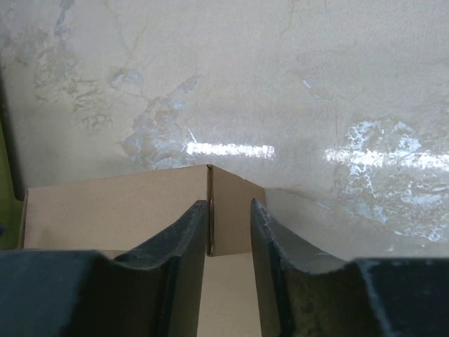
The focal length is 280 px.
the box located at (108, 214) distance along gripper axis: 0.014 metres
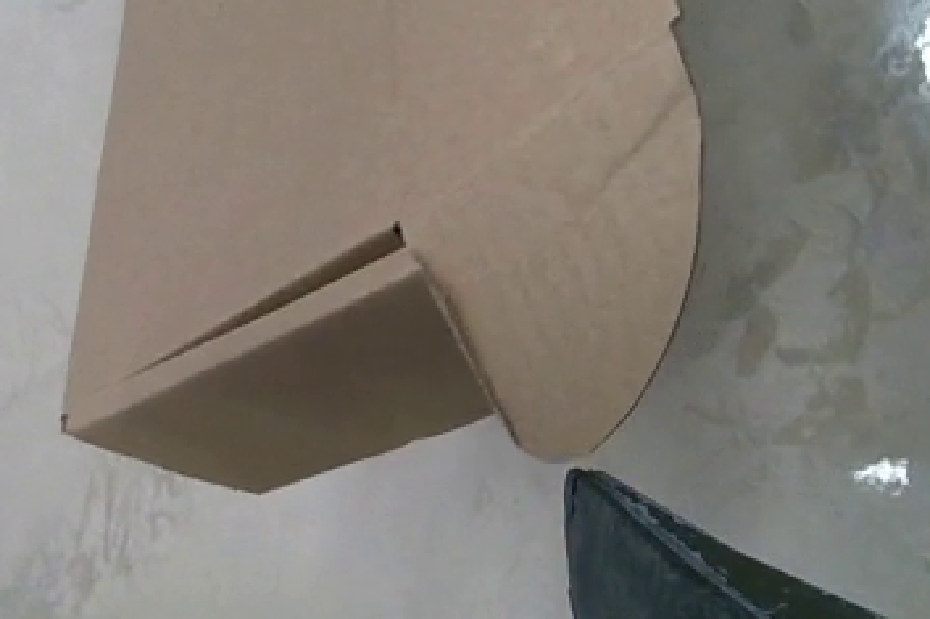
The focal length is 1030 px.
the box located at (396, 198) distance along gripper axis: 0.036 metres
